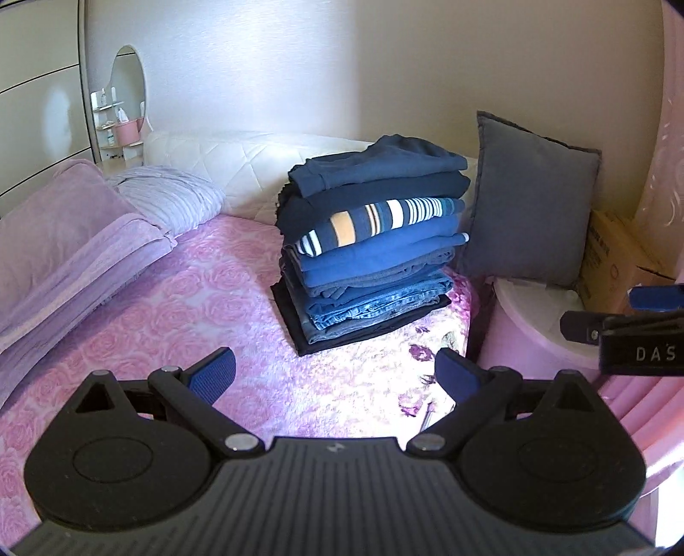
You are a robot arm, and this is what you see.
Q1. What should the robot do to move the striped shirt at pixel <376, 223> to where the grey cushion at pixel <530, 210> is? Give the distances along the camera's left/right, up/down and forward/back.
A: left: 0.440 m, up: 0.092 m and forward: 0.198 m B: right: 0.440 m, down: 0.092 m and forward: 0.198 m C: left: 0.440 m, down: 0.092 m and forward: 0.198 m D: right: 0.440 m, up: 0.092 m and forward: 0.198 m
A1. D

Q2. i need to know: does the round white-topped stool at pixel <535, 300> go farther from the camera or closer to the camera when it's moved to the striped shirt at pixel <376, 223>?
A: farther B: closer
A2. B

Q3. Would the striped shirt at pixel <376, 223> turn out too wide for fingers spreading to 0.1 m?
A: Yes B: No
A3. B

